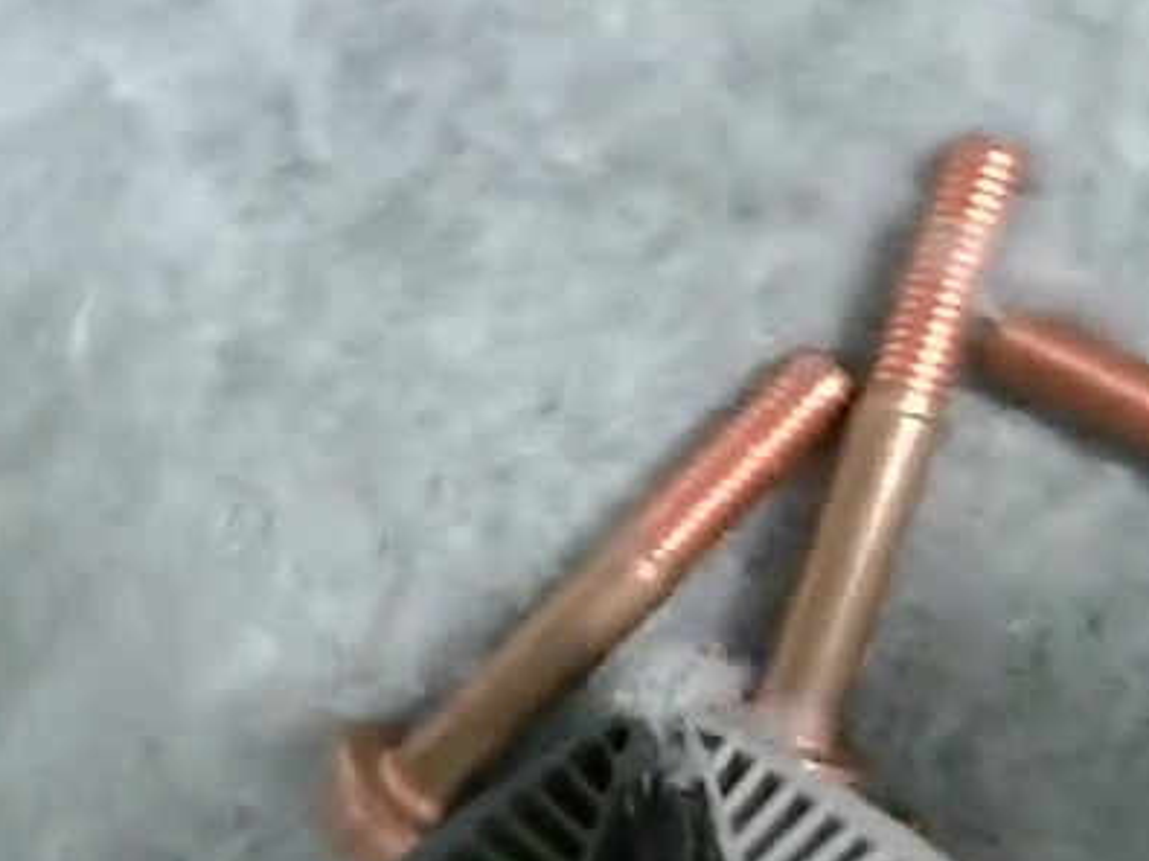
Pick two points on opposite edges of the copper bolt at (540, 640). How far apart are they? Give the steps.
Actual size: about 7.5 cm
Edge pixels: (336, 833), (833, 364)
Apparent size = sqrt((833 - 336)^2 + (833 - 364)^2) = 683 px
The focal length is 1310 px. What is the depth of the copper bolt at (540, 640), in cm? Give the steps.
Distance from the camera = focal length * actual size / apparent size = 1310 * 7.5 / 683 = 14.4 cm
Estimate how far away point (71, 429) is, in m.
0.16
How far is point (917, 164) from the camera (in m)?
0.14
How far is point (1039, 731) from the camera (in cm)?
14.6
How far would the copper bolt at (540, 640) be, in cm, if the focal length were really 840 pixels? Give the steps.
Distance from the camera = focal length * actual size / apparent size = 840 * 7.5 / 683 = 9.2 cm
